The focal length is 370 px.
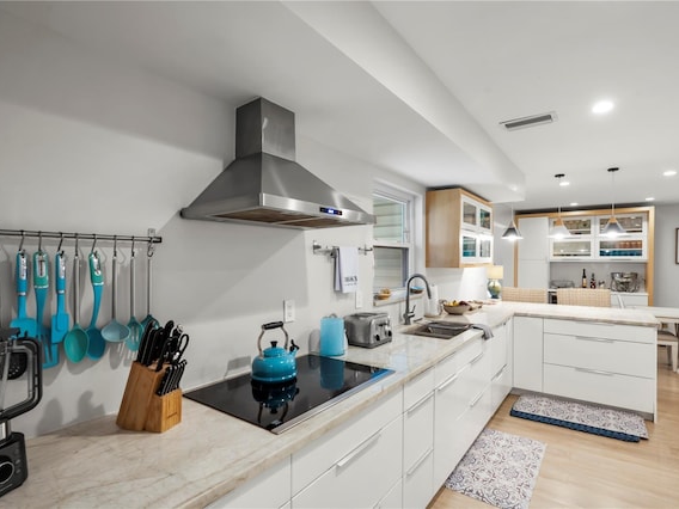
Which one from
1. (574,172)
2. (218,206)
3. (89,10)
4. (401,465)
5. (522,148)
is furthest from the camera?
(574,172)

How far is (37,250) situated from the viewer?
1.11 meters

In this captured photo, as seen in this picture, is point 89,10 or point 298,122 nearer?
point 89,10

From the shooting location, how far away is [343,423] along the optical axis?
1284 millimetres

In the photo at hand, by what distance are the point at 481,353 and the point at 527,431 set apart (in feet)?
2.69

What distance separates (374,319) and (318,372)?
1.86 ft

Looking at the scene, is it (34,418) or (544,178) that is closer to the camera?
(34,418)

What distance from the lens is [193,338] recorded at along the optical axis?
1.51 m

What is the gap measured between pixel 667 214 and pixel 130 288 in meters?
8.07

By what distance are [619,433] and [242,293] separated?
2.96 m

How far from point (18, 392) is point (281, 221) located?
1066 mm

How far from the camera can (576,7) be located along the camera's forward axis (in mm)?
1462

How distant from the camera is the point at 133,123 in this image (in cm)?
134

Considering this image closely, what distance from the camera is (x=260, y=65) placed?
134cm

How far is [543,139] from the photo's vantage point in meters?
2.96

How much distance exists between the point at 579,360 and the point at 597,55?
252 cm

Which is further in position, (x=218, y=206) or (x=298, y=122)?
(x=298, y=122)

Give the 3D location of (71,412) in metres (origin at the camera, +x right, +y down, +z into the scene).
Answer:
(-0.84, 0.50, 1.17)

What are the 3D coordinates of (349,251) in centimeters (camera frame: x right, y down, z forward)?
(7, -2, 231)

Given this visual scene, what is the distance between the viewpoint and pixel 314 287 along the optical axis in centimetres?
213

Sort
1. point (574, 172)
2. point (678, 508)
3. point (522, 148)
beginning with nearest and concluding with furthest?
point (678, 508)
point (522, 148)
point (574, 172)

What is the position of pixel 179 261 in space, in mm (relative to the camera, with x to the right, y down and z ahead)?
(-632, 26, 1474)

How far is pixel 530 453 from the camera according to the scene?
2458 mm
